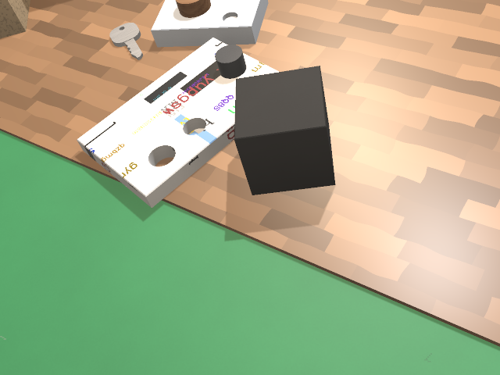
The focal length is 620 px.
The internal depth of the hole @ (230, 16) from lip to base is 0.003 m.
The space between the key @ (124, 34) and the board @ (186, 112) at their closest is 0.038 m.
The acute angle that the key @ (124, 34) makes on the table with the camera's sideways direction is 65 deg.
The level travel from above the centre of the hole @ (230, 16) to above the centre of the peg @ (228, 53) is 0.048 m.
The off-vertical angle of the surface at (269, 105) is 90 deg.
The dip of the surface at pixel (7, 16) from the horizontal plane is 90 deg.
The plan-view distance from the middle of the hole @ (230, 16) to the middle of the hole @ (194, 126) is 0.094 m.
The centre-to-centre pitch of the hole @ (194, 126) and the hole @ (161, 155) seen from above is 0.026 m.
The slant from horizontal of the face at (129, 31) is 0 deg.
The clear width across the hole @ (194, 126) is 0.014 m.
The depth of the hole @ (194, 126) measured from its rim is 0.009 m.
